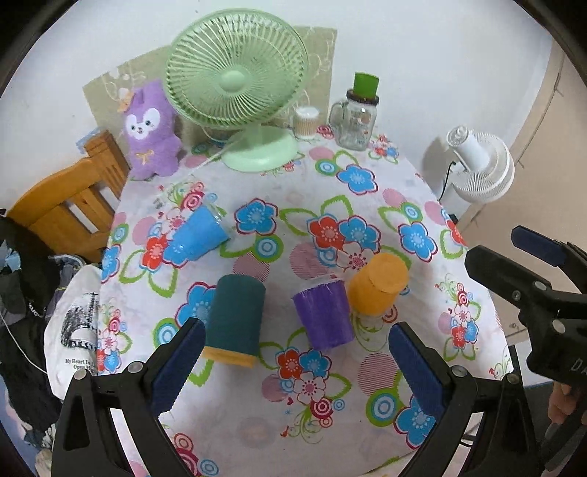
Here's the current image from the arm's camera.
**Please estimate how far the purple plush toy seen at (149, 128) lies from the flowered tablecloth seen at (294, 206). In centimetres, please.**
That's roughly 35.1 centimetres.

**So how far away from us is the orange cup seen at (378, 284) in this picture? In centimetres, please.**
Depth: 23.5 centimetres.

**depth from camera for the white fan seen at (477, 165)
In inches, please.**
Looks like 20.6 inches.

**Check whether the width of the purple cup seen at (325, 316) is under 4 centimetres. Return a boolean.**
false

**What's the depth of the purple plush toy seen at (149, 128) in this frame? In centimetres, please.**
About 33.8 centimetres from the camera.

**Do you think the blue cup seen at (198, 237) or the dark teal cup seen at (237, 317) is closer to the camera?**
The dark teal cup, by the look of it.

